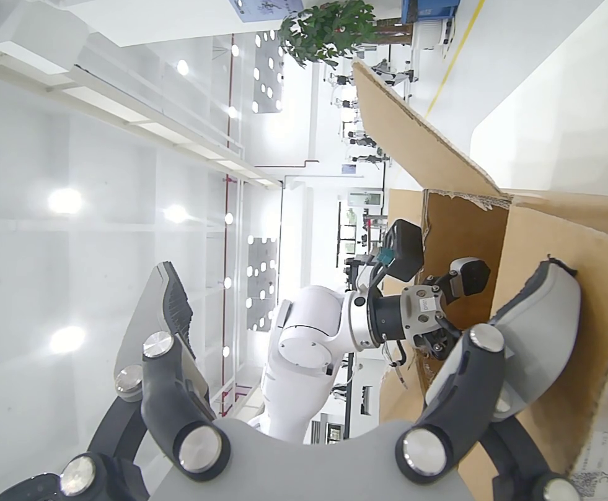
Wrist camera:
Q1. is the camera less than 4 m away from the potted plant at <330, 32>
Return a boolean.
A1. True

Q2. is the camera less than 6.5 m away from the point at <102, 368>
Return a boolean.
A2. True

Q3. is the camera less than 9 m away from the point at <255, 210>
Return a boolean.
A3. True

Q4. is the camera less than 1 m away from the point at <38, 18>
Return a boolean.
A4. False

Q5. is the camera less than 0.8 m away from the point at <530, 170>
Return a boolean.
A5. True

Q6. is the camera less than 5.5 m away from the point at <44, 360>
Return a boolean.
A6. True

